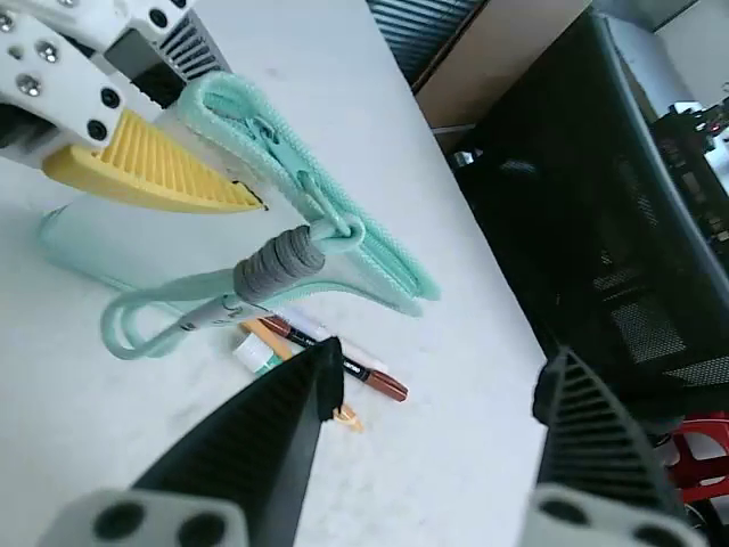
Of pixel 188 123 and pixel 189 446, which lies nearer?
pixel 189 446

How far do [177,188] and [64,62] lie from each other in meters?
0.042

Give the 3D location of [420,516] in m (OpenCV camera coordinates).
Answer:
(0.034, 0.182, 0.387)

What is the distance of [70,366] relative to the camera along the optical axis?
0.938 ft

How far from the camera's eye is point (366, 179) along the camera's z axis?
502 millimetres

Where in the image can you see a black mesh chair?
[614, 227]

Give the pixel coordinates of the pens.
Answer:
[349,364]

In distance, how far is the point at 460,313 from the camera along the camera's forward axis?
50.7 cm

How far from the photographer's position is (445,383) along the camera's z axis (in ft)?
1.500

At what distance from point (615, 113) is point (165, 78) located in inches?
20.12

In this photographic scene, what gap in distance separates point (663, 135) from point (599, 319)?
2.106ft

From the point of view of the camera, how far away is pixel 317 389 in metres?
0.118

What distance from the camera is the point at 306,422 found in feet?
0.361

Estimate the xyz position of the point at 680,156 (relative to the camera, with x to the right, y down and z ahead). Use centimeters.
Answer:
(62.6, -24.0, 105.7)

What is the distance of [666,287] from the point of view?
548mm

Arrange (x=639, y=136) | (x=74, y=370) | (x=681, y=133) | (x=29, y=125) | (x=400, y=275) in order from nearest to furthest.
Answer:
(x=29, y=125) < (x=400, y=275) < (x=74, y=370) < (x=639, y=136) < (x=681, y=133)

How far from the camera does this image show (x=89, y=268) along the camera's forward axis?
12.19 inches

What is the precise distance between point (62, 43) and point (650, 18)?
172.9 cm

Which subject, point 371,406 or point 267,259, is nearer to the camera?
point 267,259
